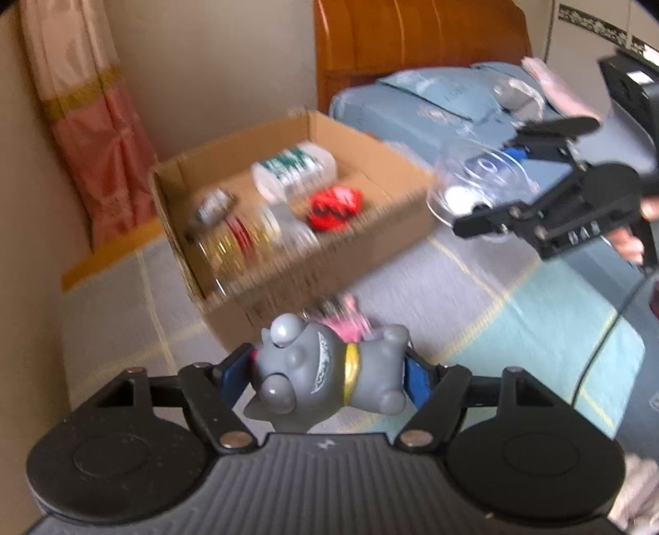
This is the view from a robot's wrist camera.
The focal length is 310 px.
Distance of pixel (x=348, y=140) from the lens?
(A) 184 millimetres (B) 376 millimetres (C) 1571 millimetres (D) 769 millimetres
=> (B) 376 millimetres
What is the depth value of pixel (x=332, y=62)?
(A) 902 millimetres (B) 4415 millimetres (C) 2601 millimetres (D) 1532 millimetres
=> (A) 902 millimetres
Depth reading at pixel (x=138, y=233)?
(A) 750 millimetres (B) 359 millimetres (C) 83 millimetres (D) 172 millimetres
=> (B) 359 millimetres
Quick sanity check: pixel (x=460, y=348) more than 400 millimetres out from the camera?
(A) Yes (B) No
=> (B) No
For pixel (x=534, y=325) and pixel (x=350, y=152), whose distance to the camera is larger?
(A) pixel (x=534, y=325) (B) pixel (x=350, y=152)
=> (B) pixel (x=350, y=152)
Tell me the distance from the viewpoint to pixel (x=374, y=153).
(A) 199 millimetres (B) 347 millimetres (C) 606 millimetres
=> (B) 347 millimetres
